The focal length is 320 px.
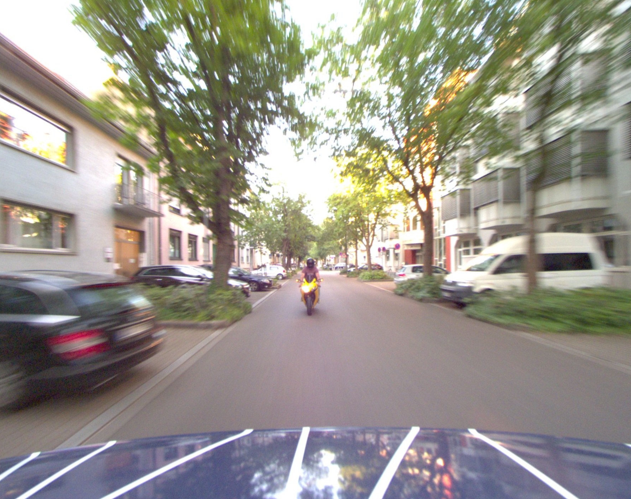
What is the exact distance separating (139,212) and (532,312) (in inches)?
604

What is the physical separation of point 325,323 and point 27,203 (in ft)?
32.5

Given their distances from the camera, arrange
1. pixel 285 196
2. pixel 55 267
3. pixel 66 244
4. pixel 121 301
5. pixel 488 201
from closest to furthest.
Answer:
pixel 121 301, pixel 55 267, pixel 66 244, pixel 488 201, pixel 285 196

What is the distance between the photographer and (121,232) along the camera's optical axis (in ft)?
57.7

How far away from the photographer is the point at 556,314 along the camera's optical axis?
23.4 feet

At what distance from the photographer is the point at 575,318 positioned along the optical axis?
22.8 ft

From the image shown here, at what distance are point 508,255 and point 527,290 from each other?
234cm

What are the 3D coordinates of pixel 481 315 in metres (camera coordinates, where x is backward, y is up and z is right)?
(-8.67, -1.77, 4.38)

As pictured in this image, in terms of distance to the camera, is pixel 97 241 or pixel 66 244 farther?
pixel 97 241

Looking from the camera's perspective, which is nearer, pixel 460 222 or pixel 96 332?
pixel 96 332

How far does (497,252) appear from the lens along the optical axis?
10.9m

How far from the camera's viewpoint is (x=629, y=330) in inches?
260

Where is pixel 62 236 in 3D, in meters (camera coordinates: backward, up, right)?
(-13.14, 0.50, -10.54)

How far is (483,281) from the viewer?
33.0ft

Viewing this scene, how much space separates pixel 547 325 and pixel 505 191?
11768mm

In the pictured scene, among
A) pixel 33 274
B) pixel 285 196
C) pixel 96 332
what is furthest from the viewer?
pixel 285 196

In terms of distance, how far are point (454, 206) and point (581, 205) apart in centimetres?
978

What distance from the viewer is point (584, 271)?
10.2 m

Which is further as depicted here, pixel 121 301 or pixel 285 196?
pixel 285 196

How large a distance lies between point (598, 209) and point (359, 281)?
61.8ft

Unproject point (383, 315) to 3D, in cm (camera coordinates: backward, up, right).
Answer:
(-1016, -208, 212)

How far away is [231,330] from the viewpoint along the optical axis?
26.6 ft

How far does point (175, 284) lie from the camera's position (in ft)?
39.3
